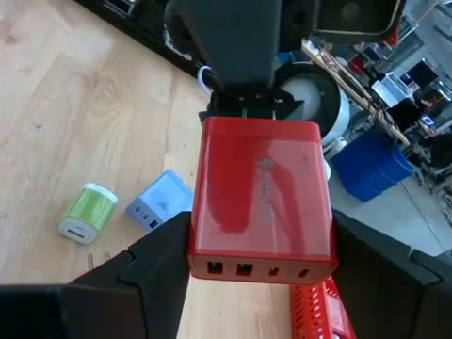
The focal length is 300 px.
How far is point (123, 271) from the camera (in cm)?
6.3
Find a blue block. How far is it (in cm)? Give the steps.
Pixel: (164, 201)
Edge pixels: (139, 225), (185, 184)
Apparent size = √((185 − 139)² + (225 − 184)²) = 62 px
Actual size ≈ 5.7 cm
Distance from the camera = focal length × actual size / apparent size = 300 × 5.7 / 62 = 27.6 cm
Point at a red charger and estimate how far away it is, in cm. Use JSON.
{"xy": [262, 239], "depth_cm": 8.6}
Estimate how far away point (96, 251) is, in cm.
22.8
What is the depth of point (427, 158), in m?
4.93
